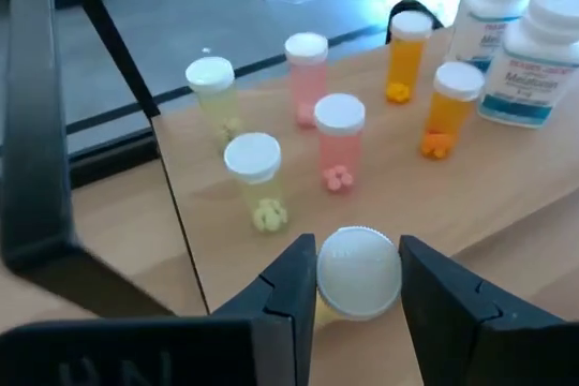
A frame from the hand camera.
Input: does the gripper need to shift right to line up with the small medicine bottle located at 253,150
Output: nope
